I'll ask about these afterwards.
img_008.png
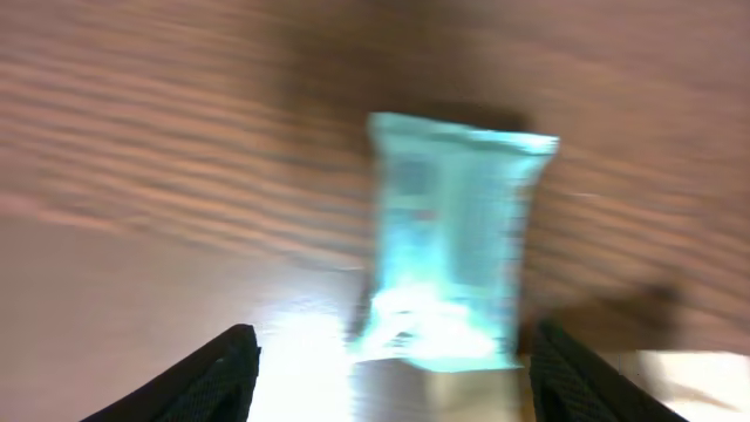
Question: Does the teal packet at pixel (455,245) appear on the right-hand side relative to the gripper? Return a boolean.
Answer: true

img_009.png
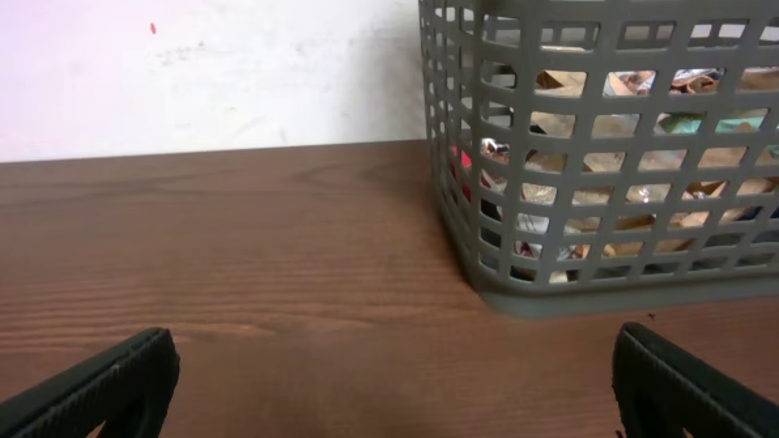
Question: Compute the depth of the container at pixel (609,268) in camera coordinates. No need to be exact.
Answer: ~301 mm

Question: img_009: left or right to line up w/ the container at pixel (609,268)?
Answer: right

